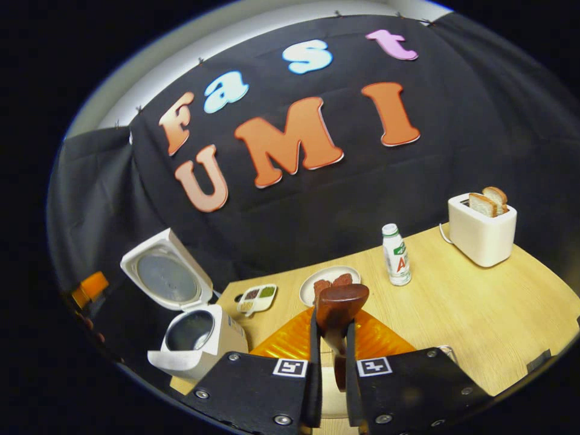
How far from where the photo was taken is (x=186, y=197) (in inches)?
37.17

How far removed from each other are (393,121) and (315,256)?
728 mm

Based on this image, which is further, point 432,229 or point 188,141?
point 188,141

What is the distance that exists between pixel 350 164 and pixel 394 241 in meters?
0.392

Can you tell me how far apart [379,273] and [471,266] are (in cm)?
29.6

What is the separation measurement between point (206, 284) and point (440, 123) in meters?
0.997

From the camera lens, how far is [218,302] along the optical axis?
787 mm

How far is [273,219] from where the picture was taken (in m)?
0.840

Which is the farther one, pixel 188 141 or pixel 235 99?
pixel 188 141

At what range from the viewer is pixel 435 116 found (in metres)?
0.490

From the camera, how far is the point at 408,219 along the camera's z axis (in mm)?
682

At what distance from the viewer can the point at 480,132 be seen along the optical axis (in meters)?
0.430

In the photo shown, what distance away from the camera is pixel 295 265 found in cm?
92.0

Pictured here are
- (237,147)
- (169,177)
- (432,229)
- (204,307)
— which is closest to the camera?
(204,307)

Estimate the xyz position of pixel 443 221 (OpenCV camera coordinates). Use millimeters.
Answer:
(651, 16, 641)

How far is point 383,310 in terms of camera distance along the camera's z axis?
0.386 meters

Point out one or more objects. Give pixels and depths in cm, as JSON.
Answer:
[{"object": "wooden spoon", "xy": [341, 304], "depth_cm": 9.2}, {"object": "rice cooker", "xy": [198, 336], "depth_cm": 43.9}]

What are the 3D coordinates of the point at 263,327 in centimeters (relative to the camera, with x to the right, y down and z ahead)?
(-10.3, 38.2, 50.9)
